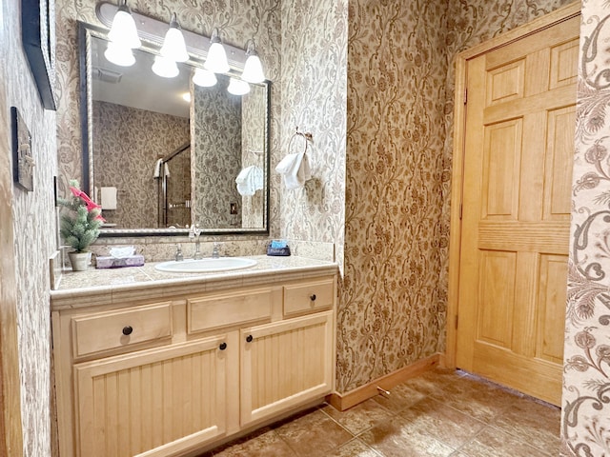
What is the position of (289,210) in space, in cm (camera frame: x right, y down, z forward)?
(-11, -12, 219)

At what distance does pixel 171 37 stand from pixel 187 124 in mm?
440

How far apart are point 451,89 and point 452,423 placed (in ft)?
6.88

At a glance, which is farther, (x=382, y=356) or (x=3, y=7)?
(x=382, y=356)

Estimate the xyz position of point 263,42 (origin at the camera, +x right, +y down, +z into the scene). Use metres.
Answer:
(-0.28, -1.24, 2.16)

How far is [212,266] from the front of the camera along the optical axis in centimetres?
181

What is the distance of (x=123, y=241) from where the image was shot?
5.65ft

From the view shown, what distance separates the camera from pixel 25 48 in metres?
0.58

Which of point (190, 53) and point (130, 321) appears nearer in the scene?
point (130, 321)

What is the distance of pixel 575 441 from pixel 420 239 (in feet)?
5.14

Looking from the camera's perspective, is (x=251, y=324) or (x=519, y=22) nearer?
(x=251, y=324)

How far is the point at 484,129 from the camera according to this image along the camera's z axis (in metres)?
2.11

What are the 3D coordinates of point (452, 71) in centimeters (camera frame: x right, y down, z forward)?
(103, -109, 227)

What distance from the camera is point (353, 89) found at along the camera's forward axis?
179cm

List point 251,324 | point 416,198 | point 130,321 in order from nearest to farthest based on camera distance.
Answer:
point 130,321 < point 251,324 < point 416,198

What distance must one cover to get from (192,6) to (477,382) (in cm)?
292

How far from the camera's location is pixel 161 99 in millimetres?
1824

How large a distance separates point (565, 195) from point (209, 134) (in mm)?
2053

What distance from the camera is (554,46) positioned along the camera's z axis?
5.88 feet

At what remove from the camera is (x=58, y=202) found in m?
1.43

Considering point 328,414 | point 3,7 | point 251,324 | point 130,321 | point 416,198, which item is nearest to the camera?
point 3,7

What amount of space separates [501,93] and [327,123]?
113 centimetres

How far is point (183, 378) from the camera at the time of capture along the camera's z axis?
134 centimetres
